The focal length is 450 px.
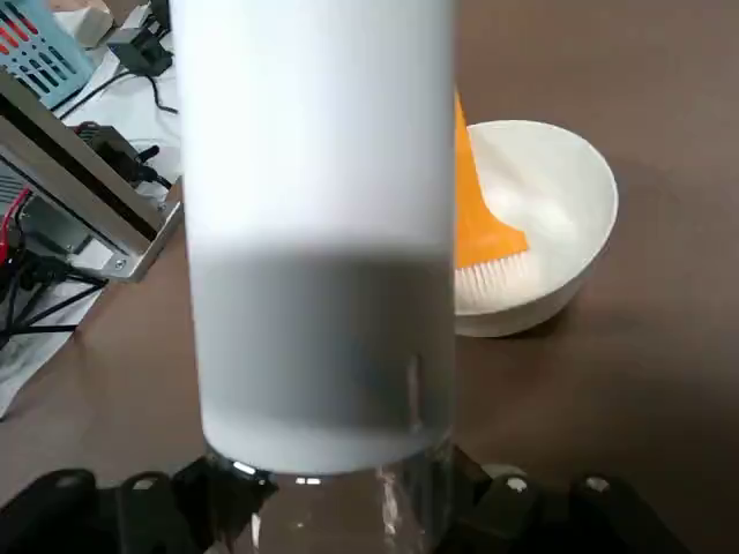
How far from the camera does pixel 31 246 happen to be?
0.39 metres

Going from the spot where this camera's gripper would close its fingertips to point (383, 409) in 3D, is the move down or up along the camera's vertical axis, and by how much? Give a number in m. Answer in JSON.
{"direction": "up", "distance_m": 0.026}

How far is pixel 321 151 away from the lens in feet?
0.25

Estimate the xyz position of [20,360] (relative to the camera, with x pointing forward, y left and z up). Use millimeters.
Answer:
(359, 284, -63)

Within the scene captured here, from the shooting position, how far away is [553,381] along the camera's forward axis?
20.0 centimetres

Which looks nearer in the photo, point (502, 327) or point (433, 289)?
point (433, 289)

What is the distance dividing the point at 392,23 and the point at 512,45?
0.33 m

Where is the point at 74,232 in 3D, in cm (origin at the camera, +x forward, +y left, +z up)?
(41.9, 28.0, 4.8)

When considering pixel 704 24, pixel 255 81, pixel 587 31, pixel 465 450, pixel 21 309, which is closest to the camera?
pixel 255 81

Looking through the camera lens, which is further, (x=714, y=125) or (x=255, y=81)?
(x=714, y=125)

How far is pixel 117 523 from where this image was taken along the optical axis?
9.3cm

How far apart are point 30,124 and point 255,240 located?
0.974 ft

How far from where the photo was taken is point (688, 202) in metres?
0.22

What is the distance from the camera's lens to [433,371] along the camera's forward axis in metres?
0.09

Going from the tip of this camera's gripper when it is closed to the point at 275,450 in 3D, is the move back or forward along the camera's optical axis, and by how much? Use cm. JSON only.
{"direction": "back", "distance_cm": 6.6}

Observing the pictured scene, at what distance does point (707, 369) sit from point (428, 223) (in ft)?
0.54

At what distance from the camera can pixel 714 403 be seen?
174 millimetres

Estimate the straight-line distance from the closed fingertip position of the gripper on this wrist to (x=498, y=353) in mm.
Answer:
94

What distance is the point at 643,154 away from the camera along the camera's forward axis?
0.822 feet

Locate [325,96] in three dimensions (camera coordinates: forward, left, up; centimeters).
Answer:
(7.5, 0.8, 3.1)

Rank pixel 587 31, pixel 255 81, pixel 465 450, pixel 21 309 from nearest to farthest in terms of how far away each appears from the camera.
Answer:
1. pixel 255 81
2. pixel 465 450
3. pixel 587 31
4. pixel 21 309

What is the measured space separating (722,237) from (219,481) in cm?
23.6

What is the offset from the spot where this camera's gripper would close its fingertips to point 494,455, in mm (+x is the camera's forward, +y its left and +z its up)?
(36, -61, -23)

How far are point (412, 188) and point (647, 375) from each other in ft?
0.53

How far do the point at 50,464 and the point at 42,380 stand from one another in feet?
0.26

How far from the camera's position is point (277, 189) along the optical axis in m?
0.08

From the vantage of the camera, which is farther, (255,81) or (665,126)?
(665,126)
